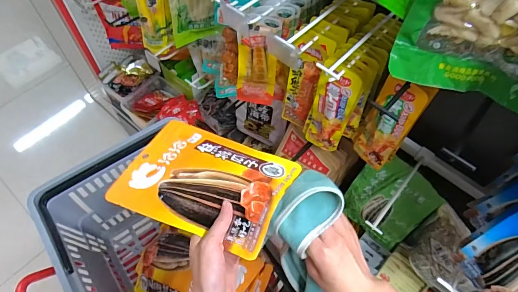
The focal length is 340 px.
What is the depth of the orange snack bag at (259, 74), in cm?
70.1
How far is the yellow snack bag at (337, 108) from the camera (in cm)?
61.5
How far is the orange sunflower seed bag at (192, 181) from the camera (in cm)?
44.3
